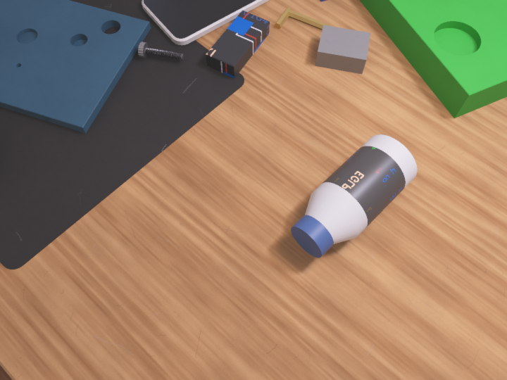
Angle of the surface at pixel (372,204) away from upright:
42 degrees
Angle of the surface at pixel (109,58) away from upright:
90 degrees
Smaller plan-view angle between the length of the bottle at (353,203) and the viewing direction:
44 degrees
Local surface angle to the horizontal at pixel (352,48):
0 degrees
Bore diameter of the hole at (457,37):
4.2 cm
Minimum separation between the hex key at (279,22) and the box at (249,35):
1.2 cm
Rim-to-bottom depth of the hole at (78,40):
0.7 cm
